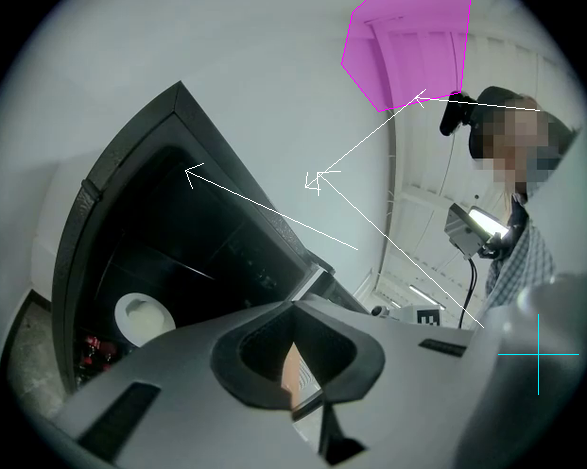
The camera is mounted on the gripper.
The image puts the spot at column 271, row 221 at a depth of 17.5 centimetres.
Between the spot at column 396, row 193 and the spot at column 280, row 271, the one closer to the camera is the spot at column 280, row 271.
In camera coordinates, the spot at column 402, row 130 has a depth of 105.2 centimetres.
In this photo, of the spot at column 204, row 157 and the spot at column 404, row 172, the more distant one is the spot at column 404, row 172.
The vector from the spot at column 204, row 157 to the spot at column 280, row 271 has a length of 23.3 centimetres.
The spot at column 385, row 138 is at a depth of 115.6 centimetres.
